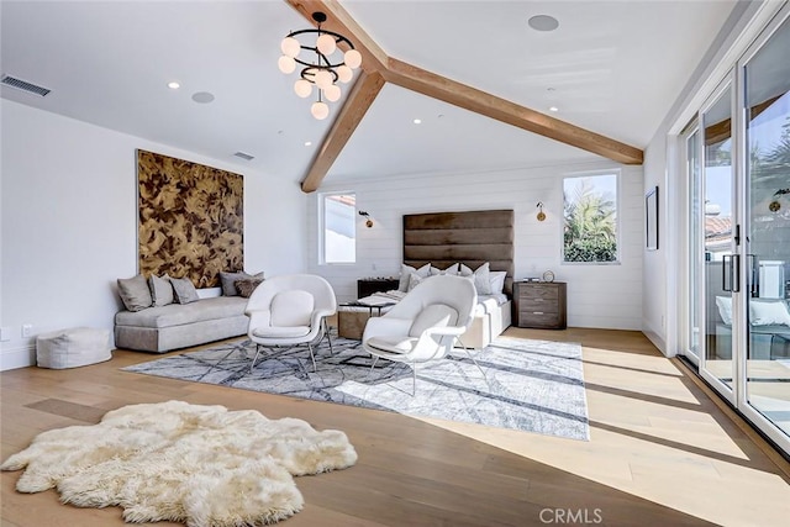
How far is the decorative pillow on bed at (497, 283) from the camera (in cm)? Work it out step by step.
Endpoints: (497, 271), (497, 294)
Real size ≈ 38.1 cm
Apparent size = 294 − 271 = 23 px
Focal length ≈ 420 px
Distance from the camera = focal length × real size ÷ apparent size = 420 × 38.1 ÷ 23 = 695.7 cm
